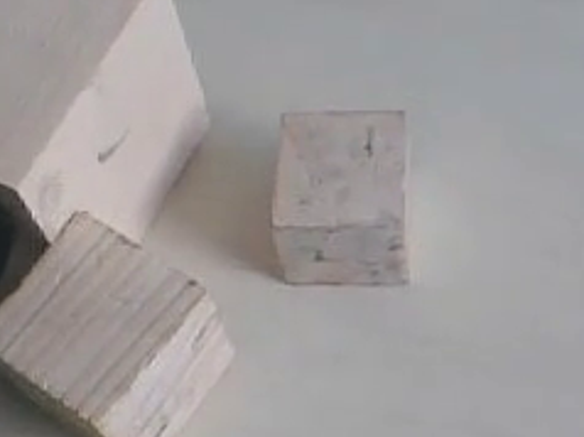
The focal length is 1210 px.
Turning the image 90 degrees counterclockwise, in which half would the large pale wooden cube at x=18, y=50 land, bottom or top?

Bottom.

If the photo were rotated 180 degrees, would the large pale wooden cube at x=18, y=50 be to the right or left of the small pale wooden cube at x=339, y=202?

Right.

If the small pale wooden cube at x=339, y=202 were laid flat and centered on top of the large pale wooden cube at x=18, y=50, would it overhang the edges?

No.

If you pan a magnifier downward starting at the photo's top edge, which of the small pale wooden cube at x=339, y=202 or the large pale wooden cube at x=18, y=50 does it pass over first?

The large pale wooden cube.

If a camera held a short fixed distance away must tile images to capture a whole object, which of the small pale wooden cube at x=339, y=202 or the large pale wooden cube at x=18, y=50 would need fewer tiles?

The small pale wooden cube.

